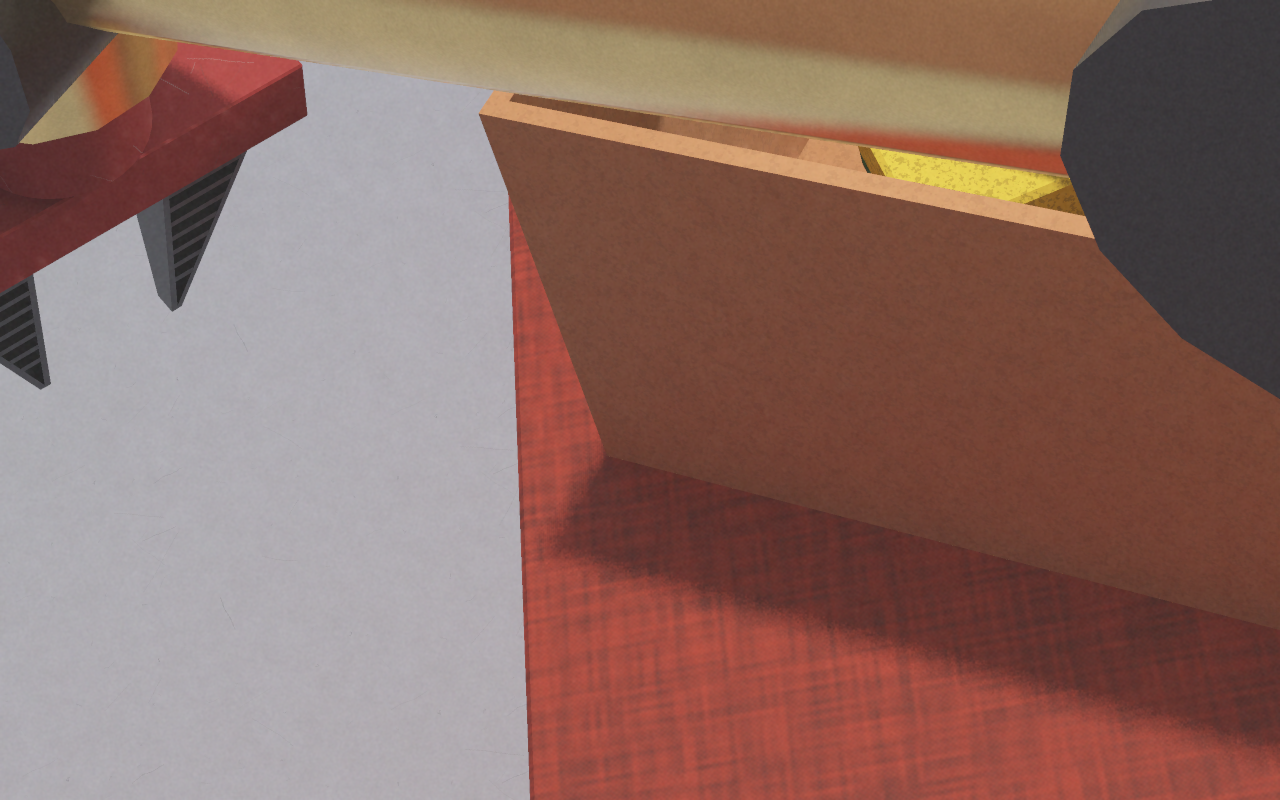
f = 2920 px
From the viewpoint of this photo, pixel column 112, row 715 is two hundred nine centimetres away.
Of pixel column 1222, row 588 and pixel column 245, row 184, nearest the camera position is pixel column 1222, row 588.
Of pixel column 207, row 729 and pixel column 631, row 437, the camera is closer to pixel column 631, row 437.
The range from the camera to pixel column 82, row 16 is seventy-four centimetres.
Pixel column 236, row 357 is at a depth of two hundred twenty-nine centimetres.
